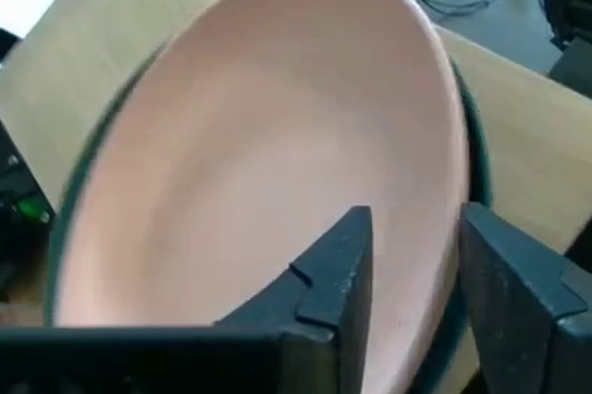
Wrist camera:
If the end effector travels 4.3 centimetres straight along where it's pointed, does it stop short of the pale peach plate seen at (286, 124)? yes
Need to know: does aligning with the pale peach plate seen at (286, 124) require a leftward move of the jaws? yes
